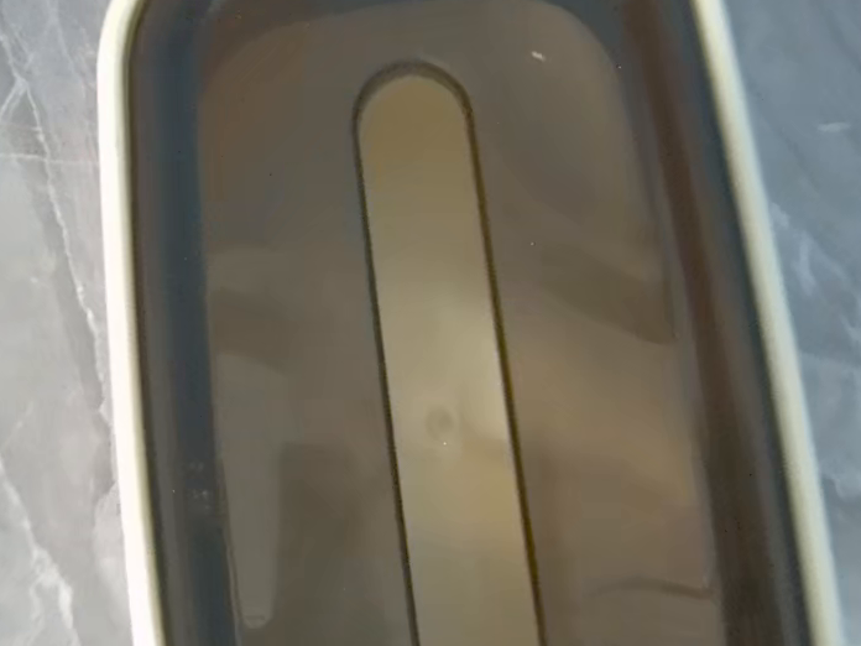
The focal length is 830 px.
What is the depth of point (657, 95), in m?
0.150
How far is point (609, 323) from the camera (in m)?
0.148
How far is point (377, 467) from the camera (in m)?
0.148
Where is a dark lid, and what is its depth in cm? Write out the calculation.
Position in the image: (486, 624)
Edge pixels: (152, 493), (770, 406)
Size in the image = sqrt((770 - 152)**2 + (493 - 406)**2) = 624 px
True size ~ 10.8 cm
Depth = focal length * true size / size in the image = 830 * 10.8 / 624 = 14.4 cm
